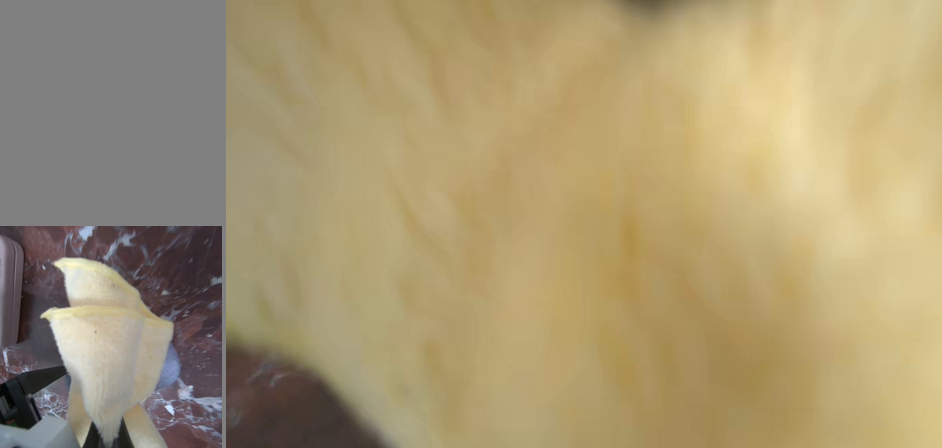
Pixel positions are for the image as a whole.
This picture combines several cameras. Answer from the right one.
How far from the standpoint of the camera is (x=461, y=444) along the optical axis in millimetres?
86

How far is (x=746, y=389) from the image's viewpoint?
0.086 metres

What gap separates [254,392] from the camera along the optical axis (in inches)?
4.53

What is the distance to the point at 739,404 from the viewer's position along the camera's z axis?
85mm
